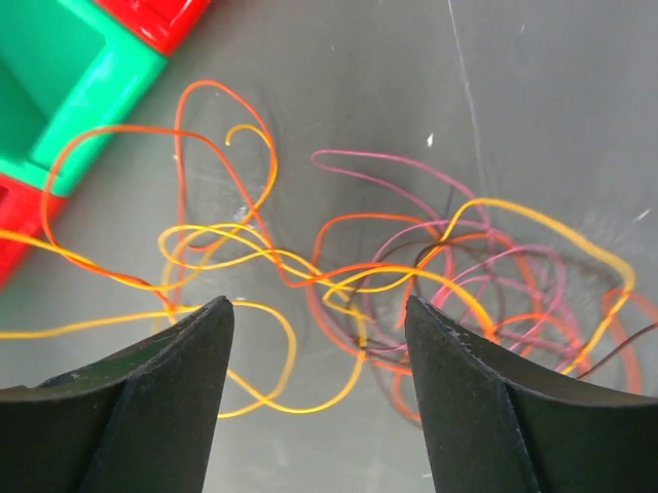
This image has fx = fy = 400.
left or right from the fingertips to the green plastic bin at pixel (60, 72) - left
jaw tips to the green plastic bin at pixel (60, 72) forward along the tool axis - 203 millimeters
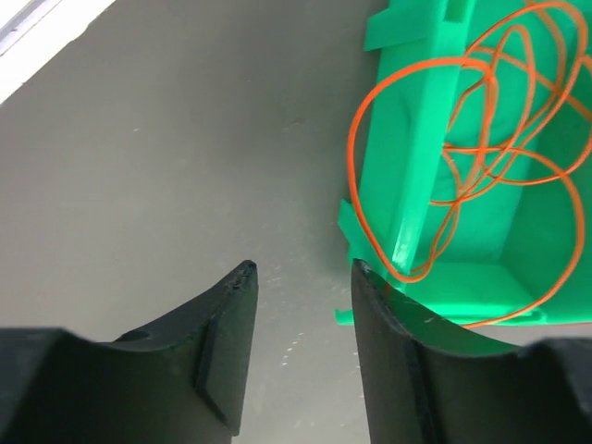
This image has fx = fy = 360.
left or right from the fingertips to the green plastic bin at pixel (511, 249) - right
jaw tips to the green plastic bin at pixel (511, 249) forward along the tool axis - 49 millimeters
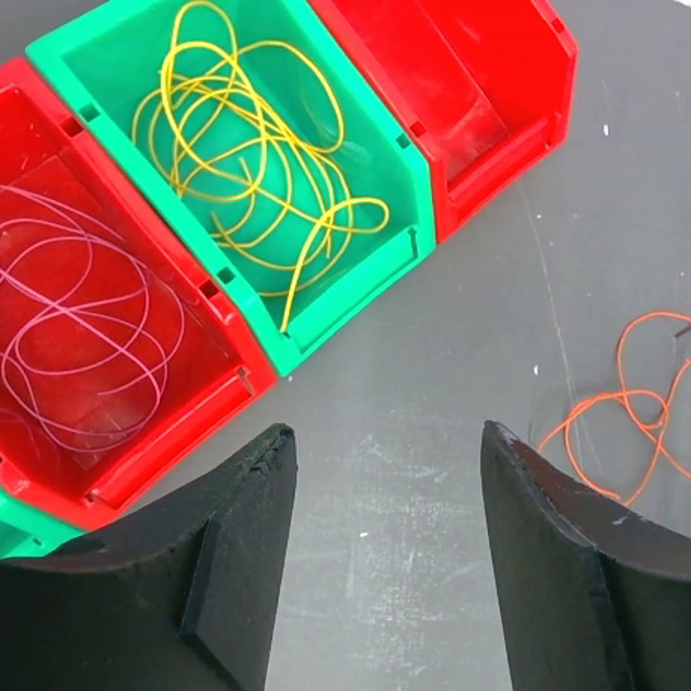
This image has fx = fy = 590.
left or right from the fingertips to the green plastic bin at pixel (101, 59) - left
jaw tips to the red bin at pixel (476, 76) forward along the tool axis - 317 millimeters
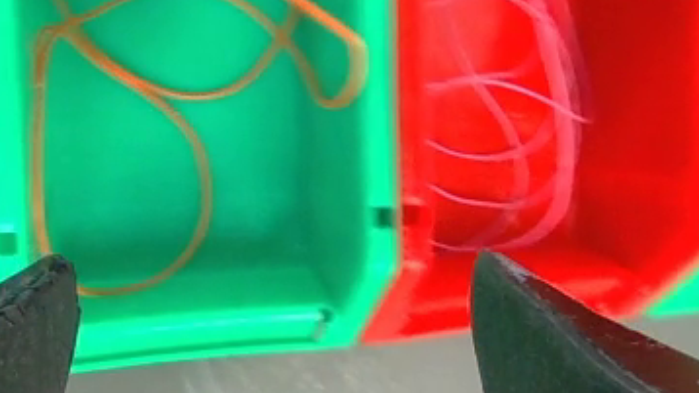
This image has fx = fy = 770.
jaw tips to the green plastic bin at pixel (291, 270) forward along the tool axis - 86 millimeters
